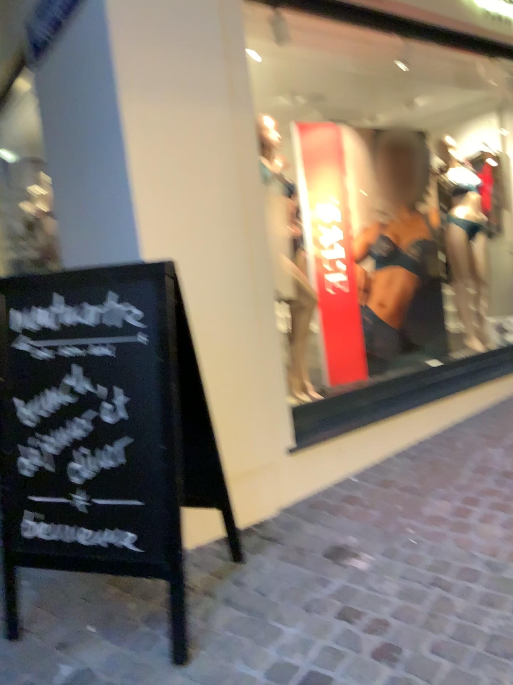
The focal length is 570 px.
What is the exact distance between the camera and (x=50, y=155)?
306cm

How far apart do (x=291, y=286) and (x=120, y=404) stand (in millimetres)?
1823

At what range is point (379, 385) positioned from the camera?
3.40m

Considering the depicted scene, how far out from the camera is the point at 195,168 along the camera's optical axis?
7.97ft

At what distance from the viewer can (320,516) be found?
259 cm

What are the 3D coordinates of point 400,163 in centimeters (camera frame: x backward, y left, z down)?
(-439, -112, -132)

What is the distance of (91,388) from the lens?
72.9 inches

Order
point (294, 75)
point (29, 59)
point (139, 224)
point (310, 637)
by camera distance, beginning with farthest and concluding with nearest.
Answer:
point (294, 75)
point (29, 59)
point (139, 224)
point (310, 637)

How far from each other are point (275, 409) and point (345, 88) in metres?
2.97

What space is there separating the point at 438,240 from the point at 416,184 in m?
0.51

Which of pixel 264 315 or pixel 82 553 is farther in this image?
pixel 264 315

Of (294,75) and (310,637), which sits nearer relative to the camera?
(310,637)

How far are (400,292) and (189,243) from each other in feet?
7.86

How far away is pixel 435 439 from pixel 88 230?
88.0 inches

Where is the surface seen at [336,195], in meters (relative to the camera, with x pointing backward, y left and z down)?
(-4.01, -0.57, -0.98)

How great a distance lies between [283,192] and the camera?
358cm

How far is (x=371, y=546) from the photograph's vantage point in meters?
2.30

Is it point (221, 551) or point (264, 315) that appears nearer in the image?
point (221, 551)

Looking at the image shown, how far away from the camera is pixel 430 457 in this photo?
3.09m

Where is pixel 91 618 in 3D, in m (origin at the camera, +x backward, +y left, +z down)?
(-2.02, 0.58, 1.00)

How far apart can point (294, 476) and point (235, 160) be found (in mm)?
1515

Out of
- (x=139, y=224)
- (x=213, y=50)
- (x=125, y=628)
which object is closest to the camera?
(x=125, y=628)

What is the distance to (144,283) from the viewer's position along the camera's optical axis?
1.80 metres
